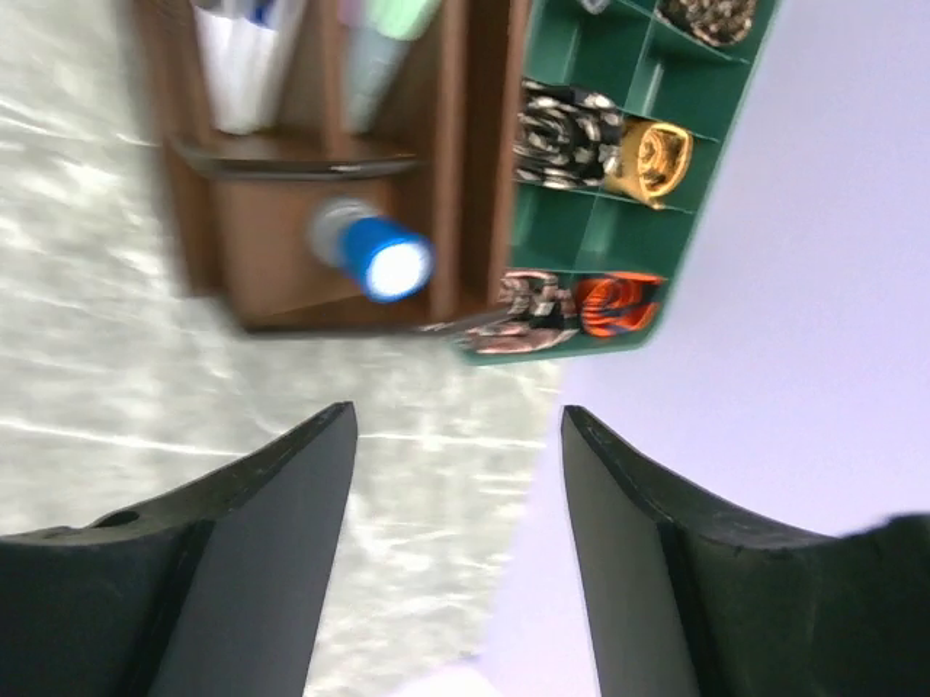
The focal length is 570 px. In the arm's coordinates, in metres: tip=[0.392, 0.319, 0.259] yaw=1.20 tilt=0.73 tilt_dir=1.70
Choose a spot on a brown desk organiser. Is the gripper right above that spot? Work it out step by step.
Brown desk organiser: pixel (247, 192)
Going straight down, the gripper lands at: (251, 242)
Offset right in the image ~ 0.003 m
Offset up in the image ~ 0.023 m
Image right, in the arm's axes = (cos(yaw), sin(yaw)) = (cos(1.20), sin(1.20)) = (0.362, 0.932)
Image up, in the arm's axes = (-sin(yaw), cos(yaw)) = (-0.932, 0.362)
Move = offset right * image right + offset up * image up = 0.003 * (0.362, 0.932) + 0.023 * (-0.932, 0.362) = (-0.020, 0.011) m
Target = tip + move = (0.392, 0.319) + (-0.020, 0.011) = (0.372, 0.330) m
Length of the move = sqrt((-0.020)**2 + 0.011**2) = 0.023 m
Lined up (within 0.02 m)? 0.023 >= 0.02, so no
